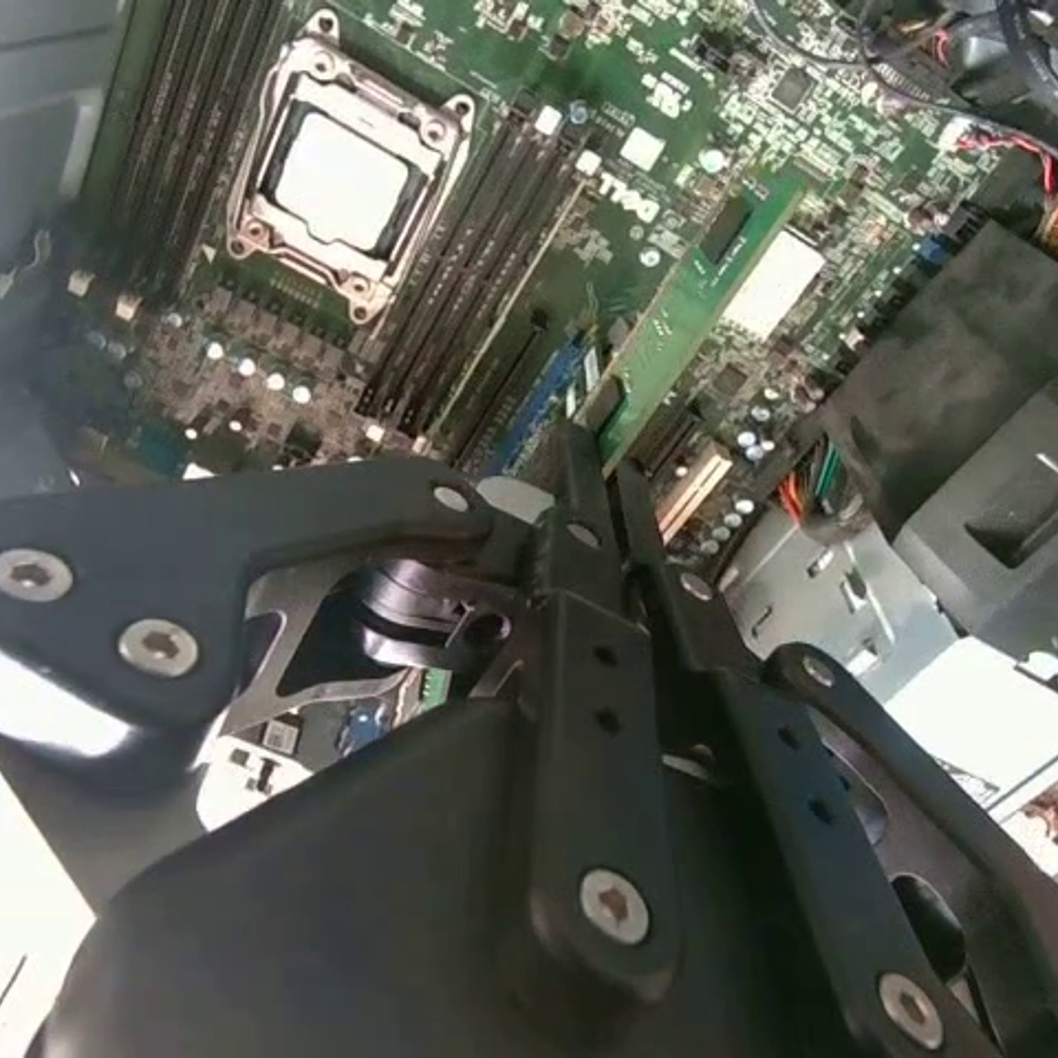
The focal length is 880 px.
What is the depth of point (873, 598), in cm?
32.4
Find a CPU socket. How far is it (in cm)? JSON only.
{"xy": [351, 164], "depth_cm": 33.4}
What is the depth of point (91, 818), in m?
0.070
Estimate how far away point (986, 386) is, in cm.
28.1
